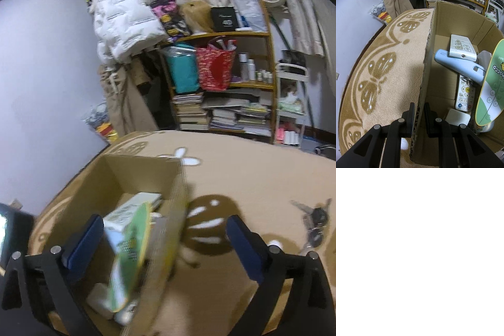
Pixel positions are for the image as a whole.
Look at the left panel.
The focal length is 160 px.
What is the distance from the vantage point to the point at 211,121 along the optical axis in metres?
1.03

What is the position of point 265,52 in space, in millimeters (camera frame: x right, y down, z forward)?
(634, -753, 686)

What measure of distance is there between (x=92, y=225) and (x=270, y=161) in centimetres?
35.5

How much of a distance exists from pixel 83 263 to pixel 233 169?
30.9 centimetres

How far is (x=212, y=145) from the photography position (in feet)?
1.28

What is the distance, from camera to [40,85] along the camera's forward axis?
71.4 centimetres

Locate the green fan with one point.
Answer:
[129, 256]

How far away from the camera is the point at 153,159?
8.76 inches

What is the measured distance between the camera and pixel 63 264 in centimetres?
5.7

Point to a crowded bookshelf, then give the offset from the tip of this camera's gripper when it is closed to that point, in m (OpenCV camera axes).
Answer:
(219, 84), offset (0.284, -0.490, 0.622)

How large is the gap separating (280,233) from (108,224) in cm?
26.6

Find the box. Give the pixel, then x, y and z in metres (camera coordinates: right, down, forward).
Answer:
(139, 170), at (-0.045, 0.004, 0.250)

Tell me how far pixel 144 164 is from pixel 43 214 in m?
0.40

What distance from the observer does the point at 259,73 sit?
714 mm

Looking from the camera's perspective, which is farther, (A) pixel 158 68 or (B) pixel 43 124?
(A) pixel 158 68

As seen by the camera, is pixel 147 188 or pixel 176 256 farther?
pixel 147 188

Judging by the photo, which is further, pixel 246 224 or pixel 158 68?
pixel 158 68

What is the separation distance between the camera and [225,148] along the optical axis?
0.37 metres

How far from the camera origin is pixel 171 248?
18.4cm

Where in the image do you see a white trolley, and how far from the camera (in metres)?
(292, 103), 0.654 metres

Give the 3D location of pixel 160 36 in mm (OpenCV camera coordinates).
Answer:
(-30, -621, 563)
